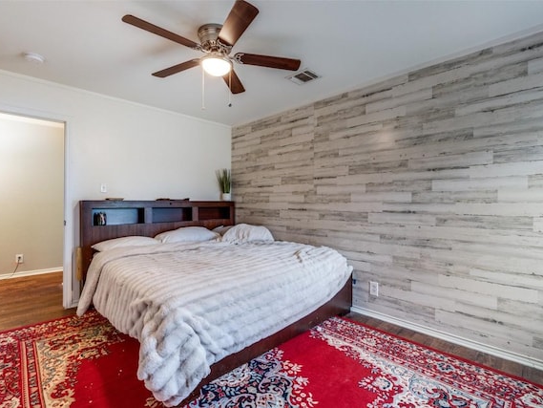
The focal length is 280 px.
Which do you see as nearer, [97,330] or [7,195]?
[97,330]

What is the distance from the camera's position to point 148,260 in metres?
2.57

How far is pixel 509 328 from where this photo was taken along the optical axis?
83.2 inches

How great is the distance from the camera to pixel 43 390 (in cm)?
176

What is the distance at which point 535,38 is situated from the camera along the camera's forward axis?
6.65ft

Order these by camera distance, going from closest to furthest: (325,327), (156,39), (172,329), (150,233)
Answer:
(172,329) → (156,39) → (325,327) → (150,233)

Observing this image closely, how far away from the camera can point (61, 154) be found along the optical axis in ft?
15.9

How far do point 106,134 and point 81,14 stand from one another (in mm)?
1746

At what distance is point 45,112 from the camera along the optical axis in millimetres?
3057

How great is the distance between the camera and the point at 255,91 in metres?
3.24

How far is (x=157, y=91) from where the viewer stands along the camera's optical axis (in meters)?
3.27

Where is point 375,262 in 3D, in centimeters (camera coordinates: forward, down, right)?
(289, 61, 109)

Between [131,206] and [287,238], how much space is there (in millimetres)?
2041

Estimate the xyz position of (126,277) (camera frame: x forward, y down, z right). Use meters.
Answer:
(2.12, 0.55, -1.09)

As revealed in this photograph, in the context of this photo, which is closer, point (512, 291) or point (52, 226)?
point (512, 291)

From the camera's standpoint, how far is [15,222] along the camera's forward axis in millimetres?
4463

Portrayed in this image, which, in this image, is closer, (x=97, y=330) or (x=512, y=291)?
(x=512, y=291)

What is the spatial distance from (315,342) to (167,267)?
139 cm

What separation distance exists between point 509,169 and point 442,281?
1.05 m

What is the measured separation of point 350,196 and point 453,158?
41.2 inches

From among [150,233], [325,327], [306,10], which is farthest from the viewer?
[150,233]

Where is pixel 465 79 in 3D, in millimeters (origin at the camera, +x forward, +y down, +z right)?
(2343, -1057, 1653)

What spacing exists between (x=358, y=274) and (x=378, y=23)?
7.61 feet
